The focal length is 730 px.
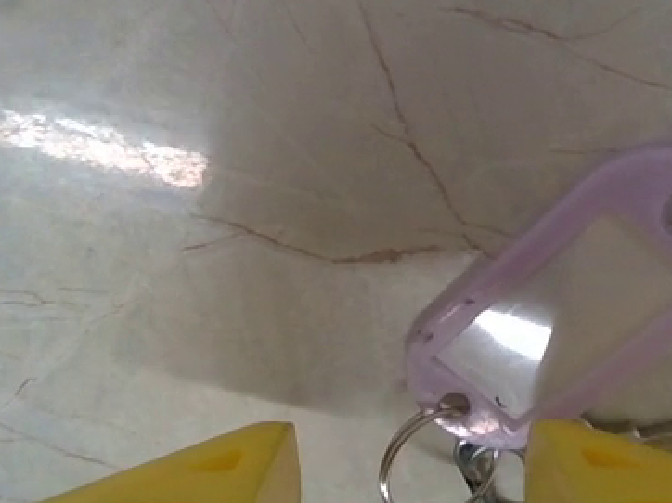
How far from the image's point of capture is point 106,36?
3.04 inches

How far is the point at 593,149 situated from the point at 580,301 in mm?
20

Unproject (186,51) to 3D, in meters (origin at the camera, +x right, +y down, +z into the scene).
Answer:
(-0.016, -0.021, 0.077)

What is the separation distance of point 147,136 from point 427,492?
0.214ft

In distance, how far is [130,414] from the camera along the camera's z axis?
110 mm

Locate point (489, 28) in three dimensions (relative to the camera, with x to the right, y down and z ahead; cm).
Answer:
(1.5, -2.2, 7.0)

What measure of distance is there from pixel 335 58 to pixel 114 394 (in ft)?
0.199

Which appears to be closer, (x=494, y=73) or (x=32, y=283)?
(x=494, y=73)

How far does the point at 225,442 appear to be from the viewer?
0.087 metres

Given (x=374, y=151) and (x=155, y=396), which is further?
(x=155, y=396)

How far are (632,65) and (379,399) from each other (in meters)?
0.055

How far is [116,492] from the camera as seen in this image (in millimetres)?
77

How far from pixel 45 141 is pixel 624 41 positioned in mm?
65

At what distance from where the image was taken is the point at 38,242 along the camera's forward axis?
0.094 metres

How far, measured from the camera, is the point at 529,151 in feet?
0.252

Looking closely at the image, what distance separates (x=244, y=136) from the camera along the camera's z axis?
0.081m

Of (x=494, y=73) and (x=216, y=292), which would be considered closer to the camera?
(x=494, y=73)

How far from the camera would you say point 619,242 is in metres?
0.082

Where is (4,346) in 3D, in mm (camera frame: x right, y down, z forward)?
(-45, 13, 106)

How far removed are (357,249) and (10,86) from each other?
43 mm

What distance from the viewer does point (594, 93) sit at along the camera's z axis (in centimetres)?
7.2
